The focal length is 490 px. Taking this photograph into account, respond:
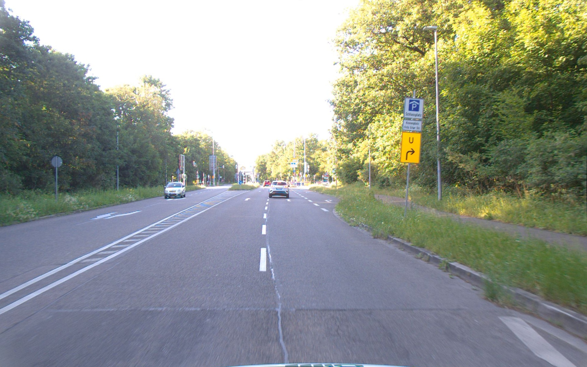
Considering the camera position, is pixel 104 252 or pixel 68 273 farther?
pixel 104 252

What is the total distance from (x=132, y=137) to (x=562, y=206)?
196 ft

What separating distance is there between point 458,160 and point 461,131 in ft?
4.66

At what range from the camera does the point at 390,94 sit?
3185 centimetres

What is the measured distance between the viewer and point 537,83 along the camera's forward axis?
23.5m

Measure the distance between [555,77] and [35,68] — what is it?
36.3 metres

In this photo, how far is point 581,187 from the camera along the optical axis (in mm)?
15433

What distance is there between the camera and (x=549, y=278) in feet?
20.1

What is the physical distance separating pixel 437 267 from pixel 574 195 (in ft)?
27.0

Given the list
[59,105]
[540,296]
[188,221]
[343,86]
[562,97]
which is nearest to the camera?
[540,296]

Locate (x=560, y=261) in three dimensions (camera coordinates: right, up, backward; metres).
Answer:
(3.48, -1.03, -6.55)

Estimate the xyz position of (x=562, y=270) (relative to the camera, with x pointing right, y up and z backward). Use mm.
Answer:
(3291, -1066, -6157)

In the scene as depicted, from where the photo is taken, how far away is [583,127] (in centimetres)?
1763

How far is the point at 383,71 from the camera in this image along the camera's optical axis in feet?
108

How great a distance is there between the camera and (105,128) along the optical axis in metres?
52.7

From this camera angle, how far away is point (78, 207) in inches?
1125

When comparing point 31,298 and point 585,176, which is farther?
point 585,176

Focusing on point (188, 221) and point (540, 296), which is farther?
point (188, 221)

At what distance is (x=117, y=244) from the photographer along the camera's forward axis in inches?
446

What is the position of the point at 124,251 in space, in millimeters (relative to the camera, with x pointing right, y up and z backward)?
(-3569, -1402, -10163)

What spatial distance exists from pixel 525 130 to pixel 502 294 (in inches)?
669

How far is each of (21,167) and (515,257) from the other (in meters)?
40.0

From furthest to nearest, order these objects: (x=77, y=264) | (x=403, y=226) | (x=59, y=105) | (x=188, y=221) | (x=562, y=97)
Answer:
(x=59, y=105), (x=562, y=97), (x=188, y=221), (x=403, y=226), (x=77, y=264)
